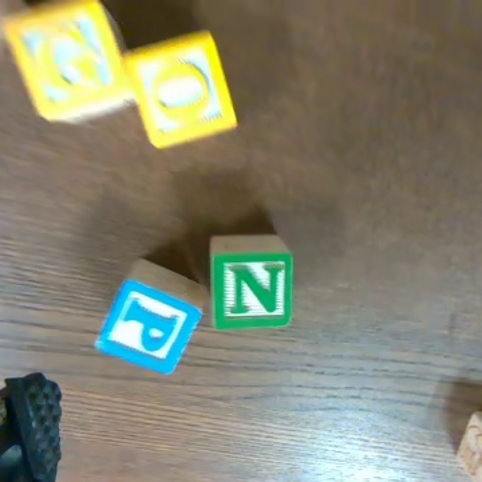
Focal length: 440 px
| the blue cube at <149, 328> forward distance from tips along the gripper's axis | 6.1 centimetres |
| TCP lateral offset to the blue cube at <149, 328> | 4.6 centimetres to the left |
